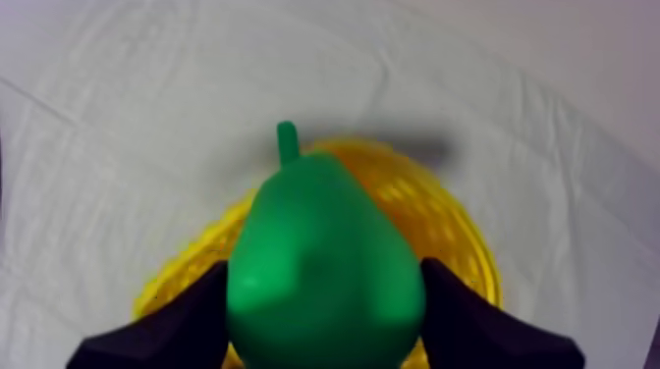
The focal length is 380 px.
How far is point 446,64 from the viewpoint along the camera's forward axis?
0.331m

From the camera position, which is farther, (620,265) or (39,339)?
(620,265)

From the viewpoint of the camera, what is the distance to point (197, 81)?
0.979ft

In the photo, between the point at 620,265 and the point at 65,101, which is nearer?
the point at 65,101

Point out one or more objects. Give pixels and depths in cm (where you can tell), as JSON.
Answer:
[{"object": "yellow basket", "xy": [461, 237], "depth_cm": 22.5}, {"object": "pear", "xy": [324, 249]}]

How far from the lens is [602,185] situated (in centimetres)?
34.9

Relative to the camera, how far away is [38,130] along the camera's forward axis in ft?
0.889

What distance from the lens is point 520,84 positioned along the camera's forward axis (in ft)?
1.117

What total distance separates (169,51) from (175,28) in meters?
0.023

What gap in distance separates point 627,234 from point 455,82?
10.85 inches

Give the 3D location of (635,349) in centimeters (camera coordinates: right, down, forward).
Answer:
(37.7, 21.0, 34.7)

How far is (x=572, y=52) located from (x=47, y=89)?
507 mm

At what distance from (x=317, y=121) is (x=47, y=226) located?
0.263m

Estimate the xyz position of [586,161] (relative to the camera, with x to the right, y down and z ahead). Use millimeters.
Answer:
(263, -26, 348)

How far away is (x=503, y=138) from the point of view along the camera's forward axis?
1.095 ft

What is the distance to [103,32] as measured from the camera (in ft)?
0.944

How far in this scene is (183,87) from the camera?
0.296m
